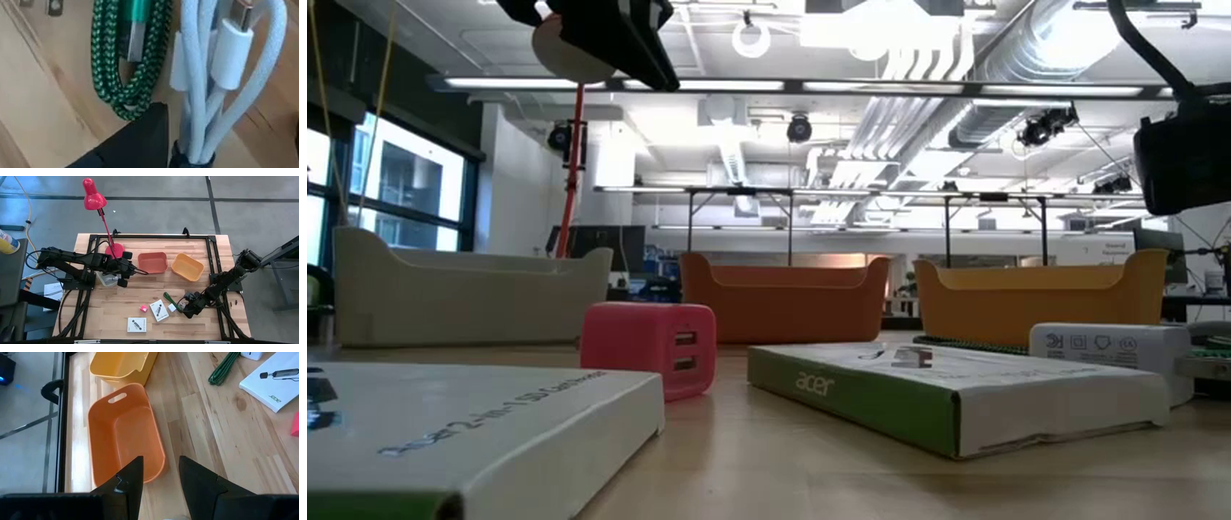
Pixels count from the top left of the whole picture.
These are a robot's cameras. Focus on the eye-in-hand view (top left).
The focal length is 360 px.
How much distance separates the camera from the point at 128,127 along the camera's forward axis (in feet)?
0.294

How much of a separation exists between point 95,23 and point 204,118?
44 mm

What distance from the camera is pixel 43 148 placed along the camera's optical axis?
0.158m

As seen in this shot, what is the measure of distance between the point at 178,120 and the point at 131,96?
19 mm

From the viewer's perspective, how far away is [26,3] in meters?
0.141

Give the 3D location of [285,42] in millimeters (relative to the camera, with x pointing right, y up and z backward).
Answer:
(40, 12, -100)

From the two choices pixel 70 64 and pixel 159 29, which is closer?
pixel 159 29

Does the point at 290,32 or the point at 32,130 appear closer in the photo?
the point at 290,32

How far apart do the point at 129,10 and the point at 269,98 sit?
50 millimetres

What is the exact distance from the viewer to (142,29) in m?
0.108

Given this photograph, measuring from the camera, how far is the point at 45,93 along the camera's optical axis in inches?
5.95

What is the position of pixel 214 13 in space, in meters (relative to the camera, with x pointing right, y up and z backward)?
(0.017, 0.018, -0.090)

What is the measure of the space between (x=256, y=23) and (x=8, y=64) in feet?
0.345

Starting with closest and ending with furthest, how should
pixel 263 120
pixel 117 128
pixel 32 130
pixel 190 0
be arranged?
pixel 190 0
pixel 263 120
pixel 117 128
pixel 32 130

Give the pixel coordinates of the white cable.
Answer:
[219,65]

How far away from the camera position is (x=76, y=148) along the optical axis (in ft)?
0.488

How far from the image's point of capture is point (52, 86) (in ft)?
0.487

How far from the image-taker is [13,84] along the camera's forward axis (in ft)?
0.520
